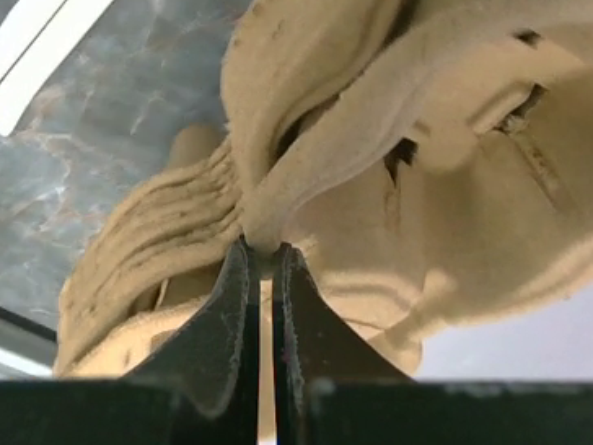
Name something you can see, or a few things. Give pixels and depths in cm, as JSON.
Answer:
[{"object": "brown moulded-pulp tray", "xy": [492, 103], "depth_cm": 16.2}]

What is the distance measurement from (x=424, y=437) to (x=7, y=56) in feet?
0.757

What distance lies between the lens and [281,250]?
139mm

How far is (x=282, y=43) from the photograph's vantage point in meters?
0.134

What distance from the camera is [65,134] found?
255 millimetres

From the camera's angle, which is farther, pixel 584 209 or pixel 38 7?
pixel 38 7

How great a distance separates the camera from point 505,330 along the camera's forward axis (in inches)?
15.80

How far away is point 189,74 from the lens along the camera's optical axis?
0.250 meters

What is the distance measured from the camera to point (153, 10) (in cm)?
22.6

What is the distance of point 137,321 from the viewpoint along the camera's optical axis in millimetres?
164

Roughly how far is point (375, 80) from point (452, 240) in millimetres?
78

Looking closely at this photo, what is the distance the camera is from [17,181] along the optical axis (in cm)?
26.6

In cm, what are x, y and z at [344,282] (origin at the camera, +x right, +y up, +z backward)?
(1.2, -1.4, -15.8)

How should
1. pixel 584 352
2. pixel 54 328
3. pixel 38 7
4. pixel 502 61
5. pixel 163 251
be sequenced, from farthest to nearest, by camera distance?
pixel 584 352
pixel 54 328
pixel 38 7
pixel 163 251
pixel 502 61

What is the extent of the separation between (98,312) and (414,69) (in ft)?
0.366

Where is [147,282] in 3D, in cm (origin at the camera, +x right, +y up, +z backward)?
(-3.9, -1.6, -16.7)

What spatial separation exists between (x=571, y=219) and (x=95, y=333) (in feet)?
0.423

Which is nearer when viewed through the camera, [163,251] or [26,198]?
[163,251]
